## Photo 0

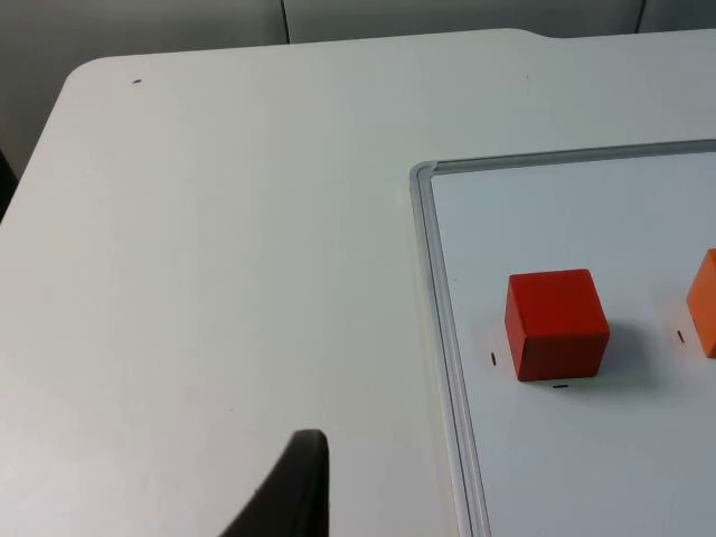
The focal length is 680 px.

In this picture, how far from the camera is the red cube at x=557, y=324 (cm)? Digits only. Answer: 40.8
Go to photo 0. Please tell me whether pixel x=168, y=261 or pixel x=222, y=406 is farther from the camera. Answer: pixel x=168, y=261
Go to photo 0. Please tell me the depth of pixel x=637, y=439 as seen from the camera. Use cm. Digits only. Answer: 41.4
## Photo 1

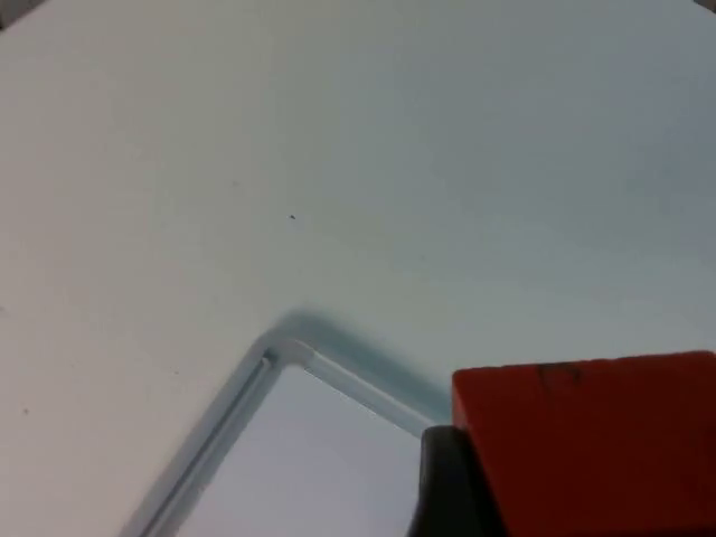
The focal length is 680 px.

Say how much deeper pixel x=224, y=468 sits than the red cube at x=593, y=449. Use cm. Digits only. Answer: 18.4
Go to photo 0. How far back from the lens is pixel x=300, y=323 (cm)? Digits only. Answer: 49.5
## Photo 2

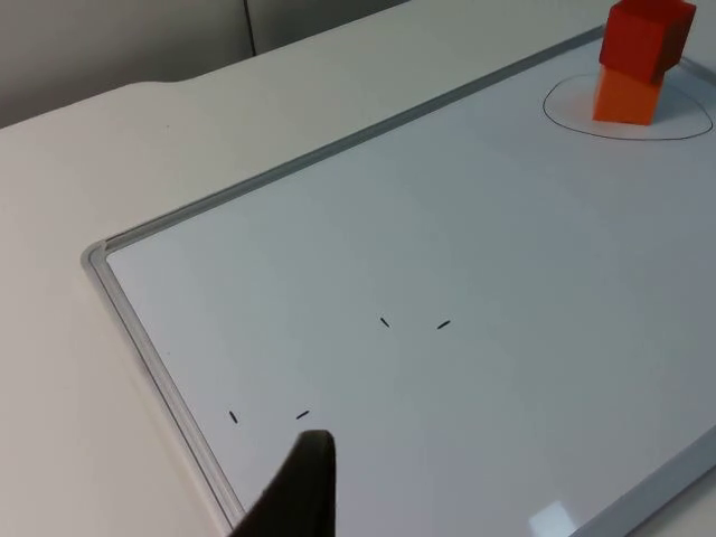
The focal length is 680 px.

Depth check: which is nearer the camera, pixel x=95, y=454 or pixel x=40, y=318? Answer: pixel x=95, y=454
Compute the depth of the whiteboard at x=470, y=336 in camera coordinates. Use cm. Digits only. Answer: 47.8
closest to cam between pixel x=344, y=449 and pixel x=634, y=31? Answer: pixel x=344, y=449
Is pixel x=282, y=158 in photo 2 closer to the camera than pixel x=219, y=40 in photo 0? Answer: Yes.
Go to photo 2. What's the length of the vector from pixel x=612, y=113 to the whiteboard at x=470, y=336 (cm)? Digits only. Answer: 28.3
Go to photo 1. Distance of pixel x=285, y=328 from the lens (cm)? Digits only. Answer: 33.3
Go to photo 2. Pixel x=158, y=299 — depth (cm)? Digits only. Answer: 51.7
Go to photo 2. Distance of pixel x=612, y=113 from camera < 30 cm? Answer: No.
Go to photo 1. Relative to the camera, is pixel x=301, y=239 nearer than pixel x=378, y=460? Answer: No.
